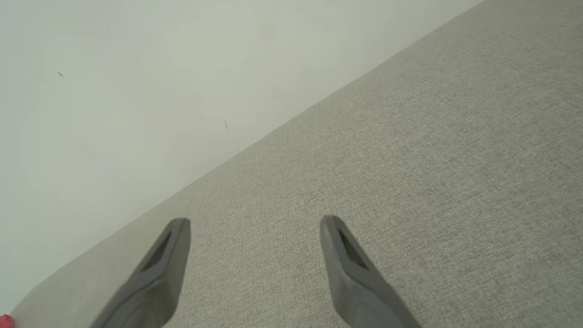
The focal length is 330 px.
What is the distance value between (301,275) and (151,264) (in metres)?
0.158

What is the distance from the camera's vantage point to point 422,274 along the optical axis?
0.606ft

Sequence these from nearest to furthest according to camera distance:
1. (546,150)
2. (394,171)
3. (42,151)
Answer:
(546,150)
(394,171)
(42,151)

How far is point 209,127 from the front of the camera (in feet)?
2.185

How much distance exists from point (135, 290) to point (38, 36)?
26.59 inches

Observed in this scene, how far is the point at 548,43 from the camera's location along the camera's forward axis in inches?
11.37

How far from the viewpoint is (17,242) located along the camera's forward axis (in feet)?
2.410

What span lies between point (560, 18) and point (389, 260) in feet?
0.910

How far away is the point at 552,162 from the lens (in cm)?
19.9

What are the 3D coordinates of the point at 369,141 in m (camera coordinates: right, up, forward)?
(0.070, 0.019, 0.308)

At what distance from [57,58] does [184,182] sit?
32.2 centimetres

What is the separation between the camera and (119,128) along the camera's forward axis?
0.644 meters

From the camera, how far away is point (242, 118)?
2.183 ft

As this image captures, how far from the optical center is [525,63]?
0.282 meters

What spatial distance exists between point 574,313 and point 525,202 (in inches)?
2.62

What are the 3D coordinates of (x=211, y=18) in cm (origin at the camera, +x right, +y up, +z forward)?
(-13.8, 24.4, 58.3)

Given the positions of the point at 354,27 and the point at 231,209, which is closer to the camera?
the point at 231,209

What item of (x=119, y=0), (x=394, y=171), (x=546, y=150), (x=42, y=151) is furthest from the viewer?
(x=42, y=151)

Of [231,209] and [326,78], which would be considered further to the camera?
[326,78]

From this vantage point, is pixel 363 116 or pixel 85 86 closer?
pixel 363 116

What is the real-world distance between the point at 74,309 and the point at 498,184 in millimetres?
461

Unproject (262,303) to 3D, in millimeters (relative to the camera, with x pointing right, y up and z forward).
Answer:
(-21, -102, 224)

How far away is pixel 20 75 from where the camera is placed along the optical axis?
578 millimetres
